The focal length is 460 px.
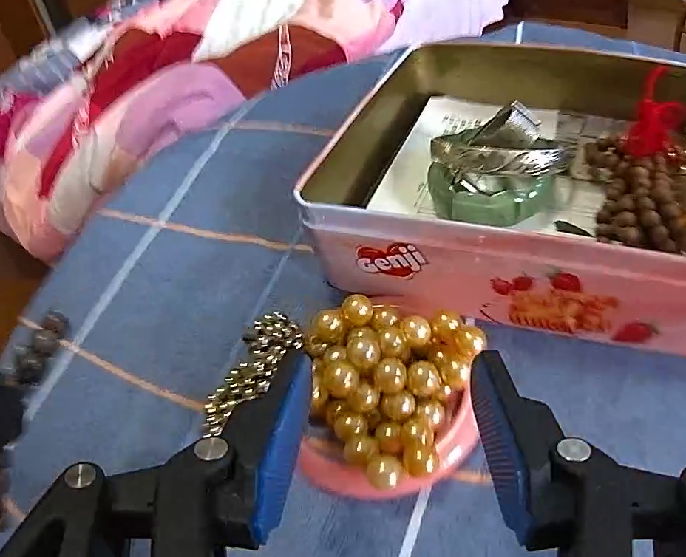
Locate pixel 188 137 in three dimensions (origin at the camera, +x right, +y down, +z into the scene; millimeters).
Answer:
(-113, -99, 303)

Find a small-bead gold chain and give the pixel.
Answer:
(251,371)

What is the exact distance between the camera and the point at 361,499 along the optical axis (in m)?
0.135

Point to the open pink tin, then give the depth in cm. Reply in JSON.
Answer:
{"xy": [532, 282], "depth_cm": 13.8}

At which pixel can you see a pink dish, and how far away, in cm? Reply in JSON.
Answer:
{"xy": [350, 481], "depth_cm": 13.3}

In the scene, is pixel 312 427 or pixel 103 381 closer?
pixel 312 427

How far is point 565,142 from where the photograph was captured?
21.5cm

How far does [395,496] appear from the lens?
13.2cm

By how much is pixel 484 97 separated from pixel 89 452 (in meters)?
0.282

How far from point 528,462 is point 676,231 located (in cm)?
12.8

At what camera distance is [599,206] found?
183 millimetres

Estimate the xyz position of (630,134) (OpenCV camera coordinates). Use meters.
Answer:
(0.127, -0.063, 0.165)

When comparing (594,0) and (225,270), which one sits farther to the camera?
(594,0)

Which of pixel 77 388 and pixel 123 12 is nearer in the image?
pixel 77 388

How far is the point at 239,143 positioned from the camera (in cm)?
28.1

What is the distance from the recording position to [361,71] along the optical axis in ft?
1.000

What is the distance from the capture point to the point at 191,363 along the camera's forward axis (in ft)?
0.617

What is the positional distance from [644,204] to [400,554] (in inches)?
6.10

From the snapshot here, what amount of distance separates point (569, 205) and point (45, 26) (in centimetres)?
299.9

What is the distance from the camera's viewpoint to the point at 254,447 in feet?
0.269
